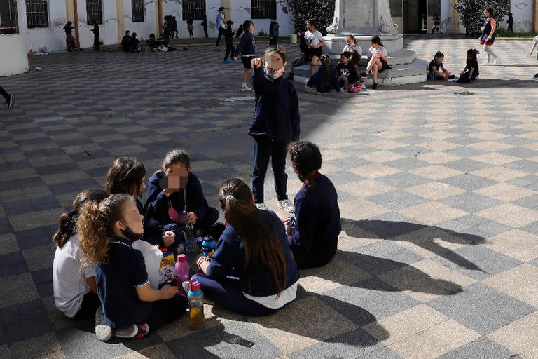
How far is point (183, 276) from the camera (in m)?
4.582
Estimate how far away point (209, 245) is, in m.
5.332
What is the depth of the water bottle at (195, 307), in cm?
421.1
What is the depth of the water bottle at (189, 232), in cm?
549.6
